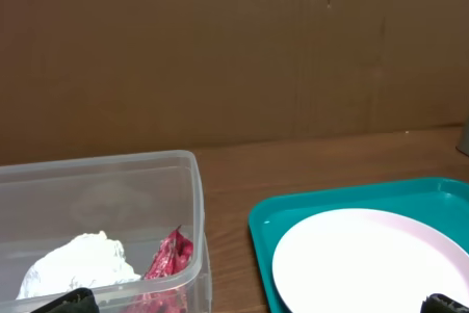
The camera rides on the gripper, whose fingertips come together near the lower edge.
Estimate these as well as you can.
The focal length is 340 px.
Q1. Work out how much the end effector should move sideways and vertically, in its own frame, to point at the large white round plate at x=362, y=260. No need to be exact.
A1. 10 cm to the right / 14 cm down

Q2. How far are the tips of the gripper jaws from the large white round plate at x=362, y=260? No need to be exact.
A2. 27 cm

